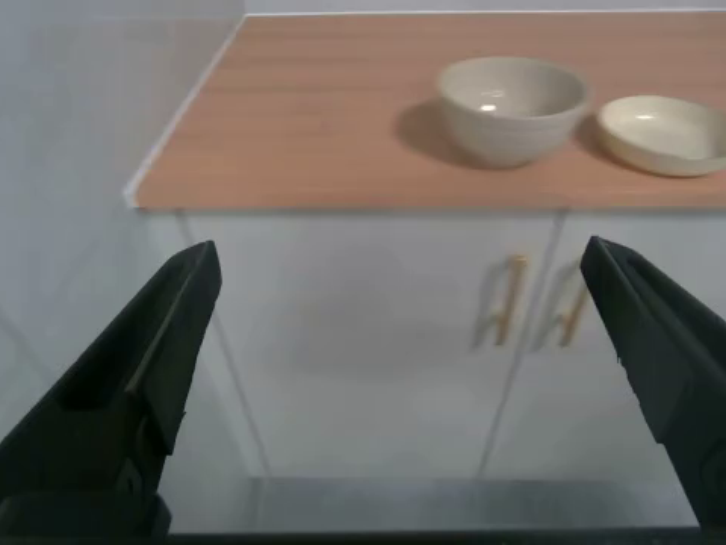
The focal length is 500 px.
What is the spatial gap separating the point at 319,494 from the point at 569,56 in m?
0.91

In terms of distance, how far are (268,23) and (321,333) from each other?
20.19 inches

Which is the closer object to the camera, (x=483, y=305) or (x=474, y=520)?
(x=483, y=305)

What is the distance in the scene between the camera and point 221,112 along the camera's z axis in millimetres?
560

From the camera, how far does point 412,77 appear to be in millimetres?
662

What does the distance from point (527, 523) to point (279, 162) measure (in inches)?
34.15

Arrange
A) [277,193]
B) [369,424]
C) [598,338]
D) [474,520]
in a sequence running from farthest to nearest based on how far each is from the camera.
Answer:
1. [474,520]
2. [369,424]
3. [598,338]
4. [277,193]

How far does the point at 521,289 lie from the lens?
53.9 cm

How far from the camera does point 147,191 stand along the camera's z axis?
444 millimetres

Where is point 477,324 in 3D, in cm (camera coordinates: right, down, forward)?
(13.5, 6.1, 58.0)

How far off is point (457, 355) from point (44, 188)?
0.47 metres

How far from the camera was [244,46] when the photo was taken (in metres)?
0.71

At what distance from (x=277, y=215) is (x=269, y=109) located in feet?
0.57

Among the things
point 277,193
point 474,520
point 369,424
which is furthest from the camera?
point 474,520

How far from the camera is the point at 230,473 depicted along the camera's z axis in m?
0.80

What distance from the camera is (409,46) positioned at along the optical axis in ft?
2.43

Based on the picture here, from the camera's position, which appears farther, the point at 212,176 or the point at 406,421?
the point at 406,421

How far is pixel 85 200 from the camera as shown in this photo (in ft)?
1.17

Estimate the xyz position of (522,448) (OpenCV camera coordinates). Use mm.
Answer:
(264, 292, 808)

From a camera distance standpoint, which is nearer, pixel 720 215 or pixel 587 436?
pixel 720 215

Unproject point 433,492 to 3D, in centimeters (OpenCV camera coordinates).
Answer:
(14.5, 45.4, 100.7)

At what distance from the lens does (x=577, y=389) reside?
684mm

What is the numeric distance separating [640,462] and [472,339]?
492mm
